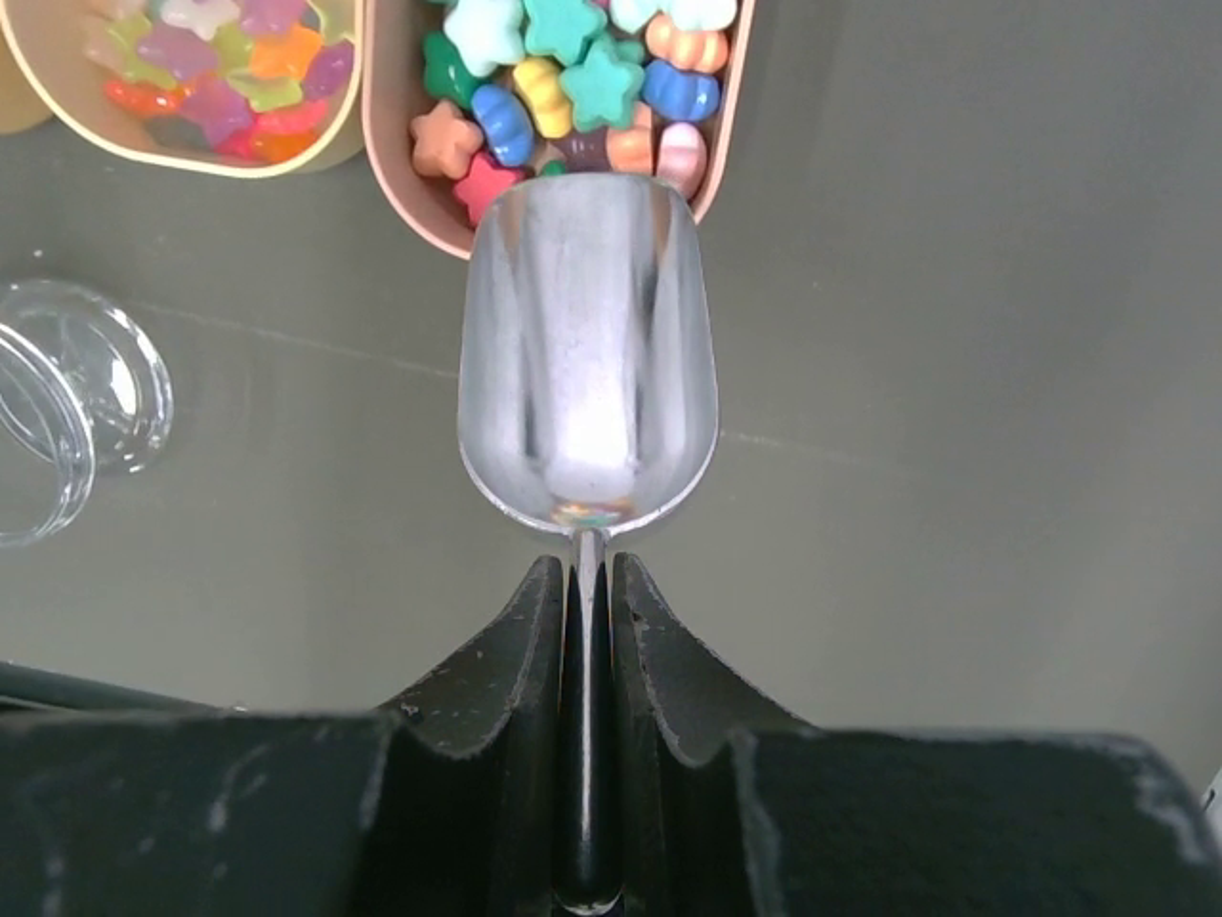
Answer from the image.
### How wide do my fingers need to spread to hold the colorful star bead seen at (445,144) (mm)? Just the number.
22

